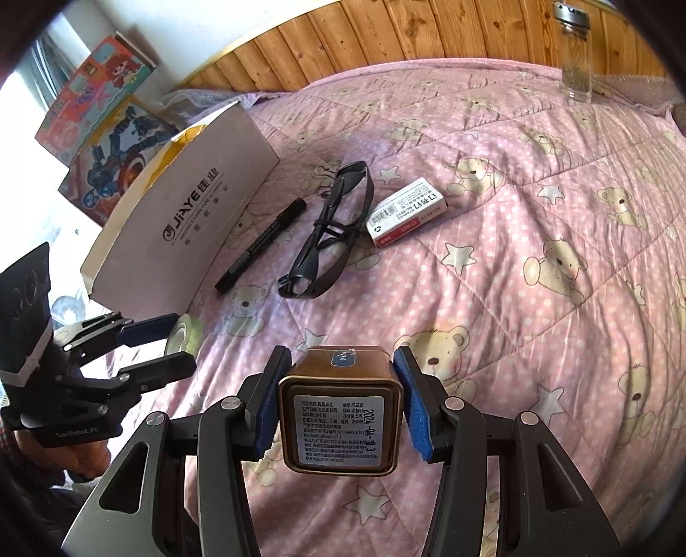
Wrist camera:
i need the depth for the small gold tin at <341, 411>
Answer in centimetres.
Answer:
8.8 centimetres
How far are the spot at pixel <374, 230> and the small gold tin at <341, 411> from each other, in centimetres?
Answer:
15.6 centimetres
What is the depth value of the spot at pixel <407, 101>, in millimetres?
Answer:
337 millimetres
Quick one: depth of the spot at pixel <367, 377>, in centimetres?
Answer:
9.0 centimetres
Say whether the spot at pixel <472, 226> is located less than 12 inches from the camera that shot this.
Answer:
yep
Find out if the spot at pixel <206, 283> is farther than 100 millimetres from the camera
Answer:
yep
